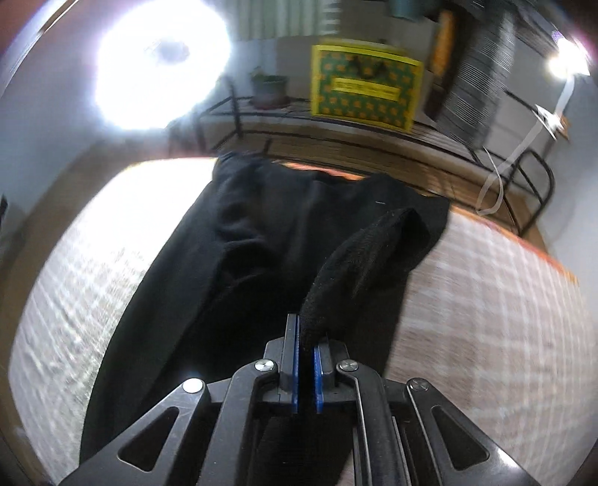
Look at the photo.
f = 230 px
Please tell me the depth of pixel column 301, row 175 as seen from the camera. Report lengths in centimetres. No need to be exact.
31 cm
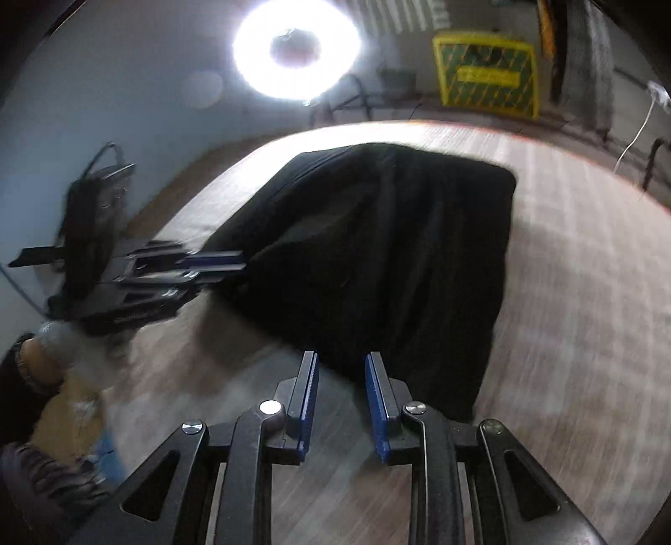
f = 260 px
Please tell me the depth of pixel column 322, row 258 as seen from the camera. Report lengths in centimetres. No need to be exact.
19 cm
